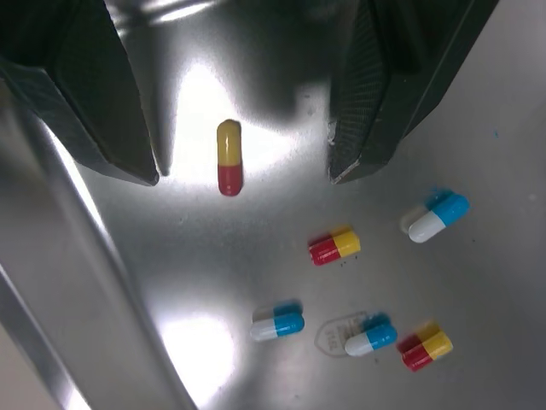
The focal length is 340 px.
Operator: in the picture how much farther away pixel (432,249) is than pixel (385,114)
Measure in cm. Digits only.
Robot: 5.3
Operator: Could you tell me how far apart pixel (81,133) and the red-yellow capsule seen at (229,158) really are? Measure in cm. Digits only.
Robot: 4.4
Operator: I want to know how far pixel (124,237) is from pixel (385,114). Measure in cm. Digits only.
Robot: 9.1
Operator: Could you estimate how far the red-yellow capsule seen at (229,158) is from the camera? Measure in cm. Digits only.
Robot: 10.3
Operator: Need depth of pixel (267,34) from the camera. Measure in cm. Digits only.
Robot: 9.5
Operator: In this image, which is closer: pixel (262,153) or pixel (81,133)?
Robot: pixel (81,133)
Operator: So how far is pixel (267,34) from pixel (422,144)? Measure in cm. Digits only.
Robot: 5.8
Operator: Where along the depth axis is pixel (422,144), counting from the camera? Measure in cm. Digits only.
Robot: 10.6
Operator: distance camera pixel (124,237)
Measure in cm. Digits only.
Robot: 11.3
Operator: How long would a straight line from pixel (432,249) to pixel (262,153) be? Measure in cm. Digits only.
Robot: 7.0
